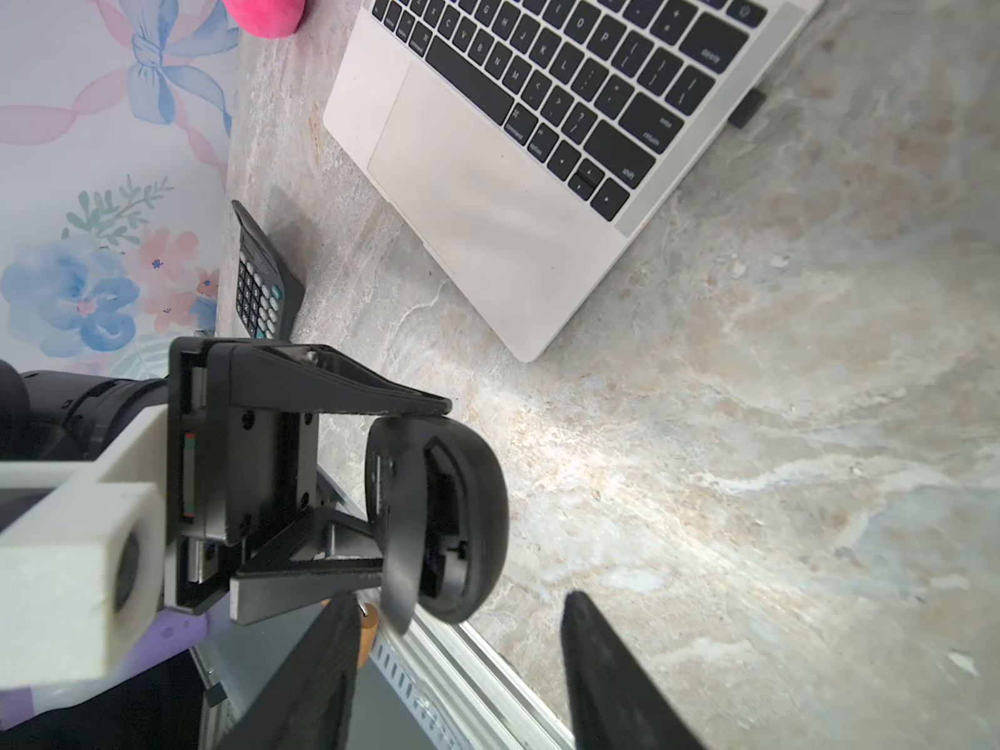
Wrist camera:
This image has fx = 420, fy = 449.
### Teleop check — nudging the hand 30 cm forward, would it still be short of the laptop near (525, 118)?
no

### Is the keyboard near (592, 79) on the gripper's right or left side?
right

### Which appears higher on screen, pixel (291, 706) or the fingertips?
the fingertips

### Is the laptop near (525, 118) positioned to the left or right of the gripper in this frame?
right

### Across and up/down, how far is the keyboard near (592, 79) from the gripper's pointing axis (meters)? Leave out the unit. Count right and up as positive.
0.070, 0.121

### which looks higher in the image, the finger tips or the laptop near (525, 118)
the laptop near (525, 118)

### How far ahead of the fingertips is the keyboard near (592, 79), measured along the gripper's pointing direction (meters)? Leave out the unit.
0.218

